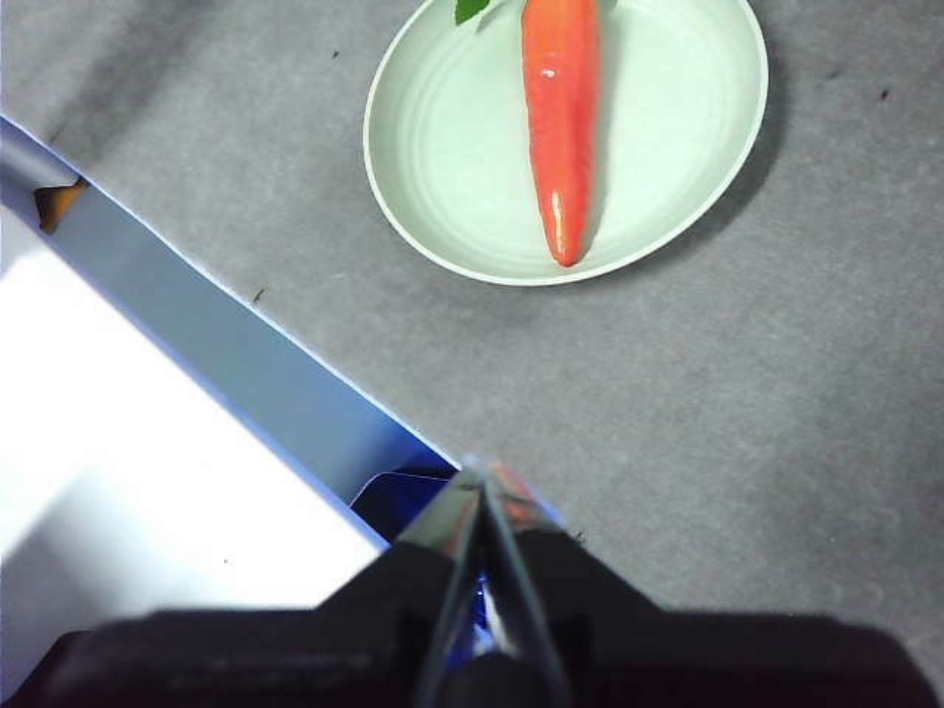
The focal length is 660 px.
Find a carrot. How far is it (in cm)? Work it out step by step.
Pixel: (558, 28)
Edge pixels: (530, 132), (592, 132)
Span in the image = 592 − 530 = 62 px
Physical span ≈ 3.0 cm
Distance = focal length × physical span ÷ span in the image = 660 × 3.0 ÷ 62 = 31.9 cm
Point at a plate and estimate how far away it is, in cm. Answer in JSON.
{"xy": [683, 62], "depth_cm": 33.3}
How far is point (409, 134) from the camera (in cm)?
36.3
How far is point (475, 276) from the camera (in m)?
0.31
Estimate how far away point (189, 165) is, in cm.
40.9
